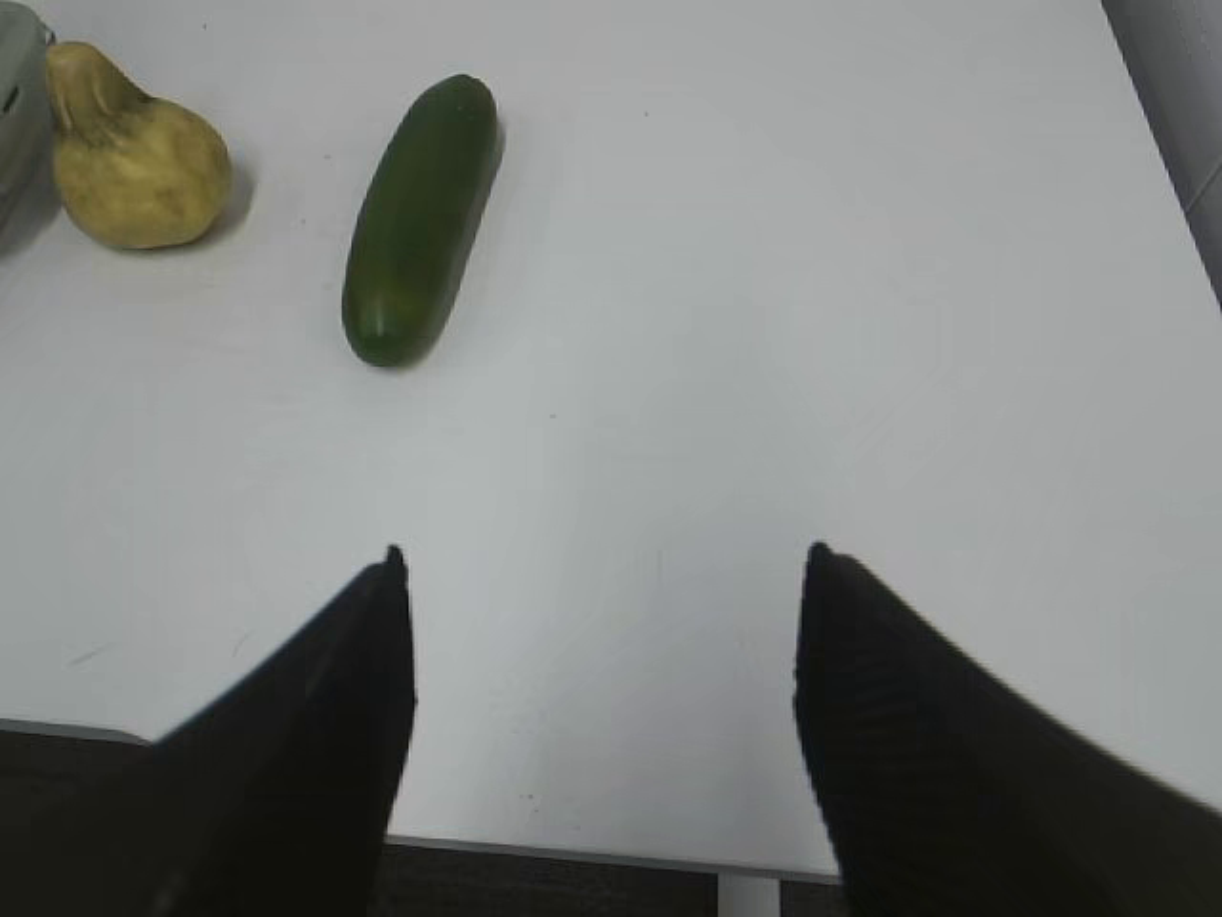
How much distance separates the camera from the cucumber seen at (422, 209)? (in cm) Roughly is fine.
About 41 cm from the camera.
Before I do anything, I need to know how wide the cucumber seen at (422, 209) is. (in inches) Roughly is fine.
About 2 in across.
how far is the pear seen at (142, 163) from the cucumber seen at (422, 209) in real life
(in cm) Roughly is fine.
I'd say 12 cm.
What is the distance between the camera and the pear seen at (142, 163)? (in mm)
Close to 399 mm.
